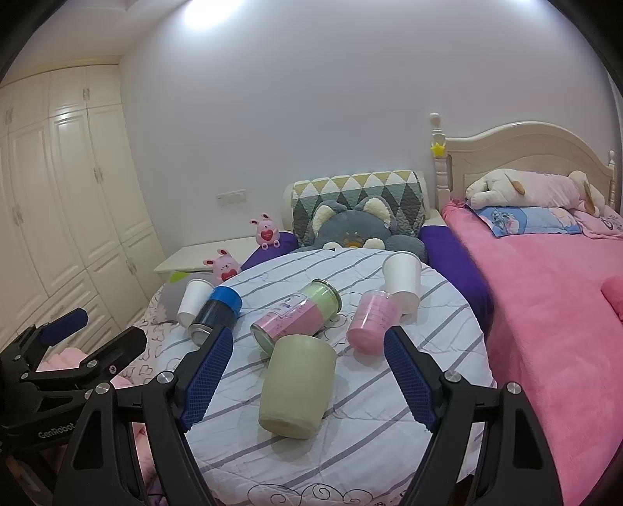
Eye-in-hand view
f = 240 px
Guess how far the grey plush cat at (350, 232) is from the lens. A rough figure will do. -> ~103 centimetres
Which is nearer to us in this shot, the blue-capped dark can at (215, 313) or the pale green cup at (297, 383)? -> the pale green cup
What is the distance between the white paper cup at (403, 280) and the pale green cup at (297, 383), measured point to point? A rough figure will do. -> ~22 centimetres
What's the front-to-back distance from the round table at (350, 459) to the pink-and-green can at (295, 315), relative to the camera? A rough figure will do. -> ~15 centimetres
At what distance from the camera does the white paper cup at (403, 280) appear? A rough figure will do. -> ~35 centimetres
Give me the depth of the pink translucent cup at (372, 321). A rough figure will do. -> ~29 centimetres
